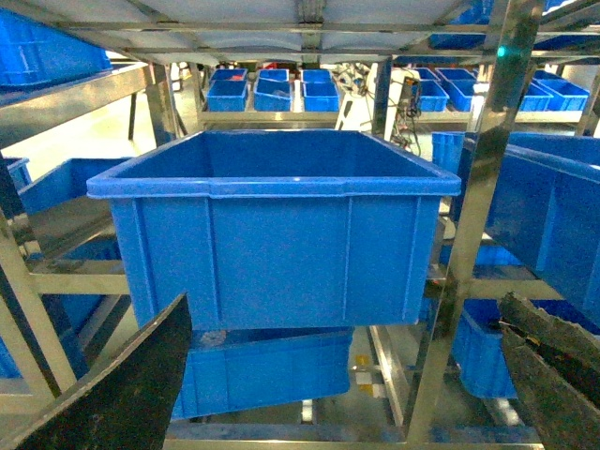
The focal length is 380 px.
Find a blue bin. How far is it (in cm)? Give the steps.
Location: (271, 235)
Opposite edges: (117, 234), (434, 224)
Size in pixels = √((434 − 117)² + (234 − 224)²) = 317 px
True size ≈ 30.6 cm
Distance = focal length × true size ÷ size in pixels = 380 × 30.6 ÷ 317 = 36.7 cm
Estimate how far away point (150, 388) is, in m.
0.08
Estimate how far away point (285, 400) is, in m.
0.83
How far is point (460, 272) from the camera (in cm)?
54.1
